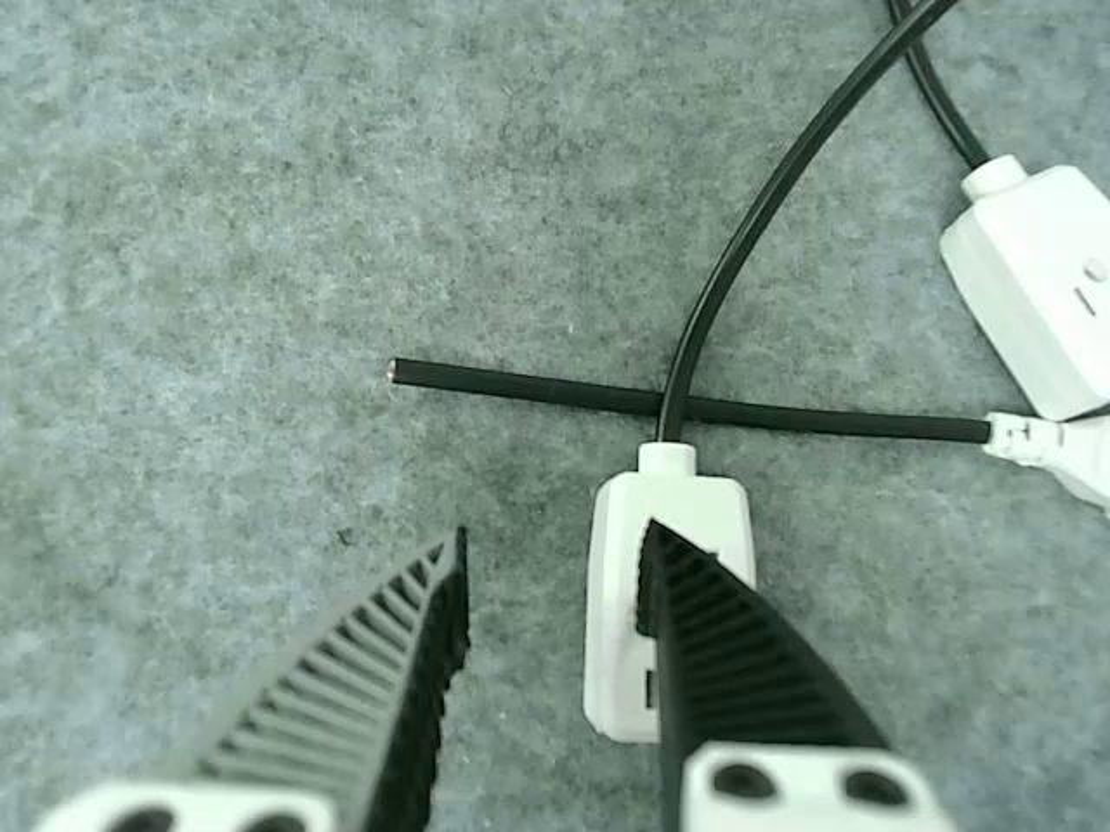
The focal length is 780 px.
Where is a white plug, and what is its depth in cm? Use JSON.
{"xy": [1027, 252], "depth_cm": 16.2}
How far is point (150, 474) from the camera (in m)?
0.159
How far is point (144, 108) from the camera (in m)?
0.169
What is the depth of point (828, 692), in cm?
9.0
